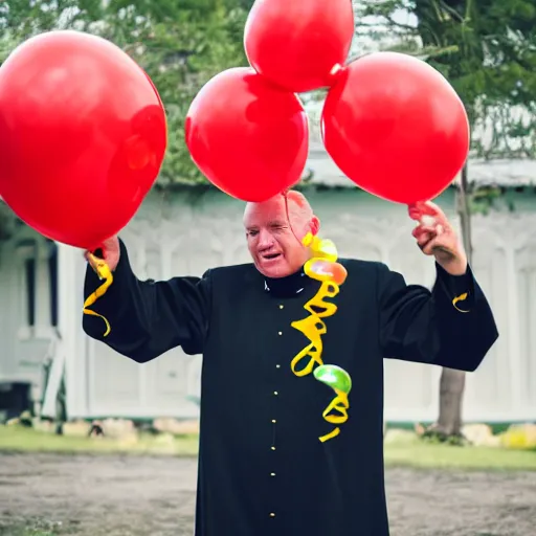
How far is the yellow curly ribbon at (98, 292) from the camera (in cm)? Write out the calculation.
Opposite edges: (106, 264), (103, 336)
Actual span ≈ 18.1 cm
Apparent span = √((106 − 103)² + (336 − 264)²) = 72 px
Focal length ≈ 1380 px
Depth = focal length × actual span / apparent span = 1380 × 18.1 / 72 = 346.9 cm
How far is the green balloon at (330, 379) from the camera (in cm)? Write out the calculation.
Opposite edges: (316, 367), (350, 389)
Actual span ≈ 10.5 cm
Apparent span = √((350 − 316)² + (389 − 367)²) = 40 px
Depth = focal length × actual span / apparent span = 1380 × 10.5 / 40 = 362.2 cm
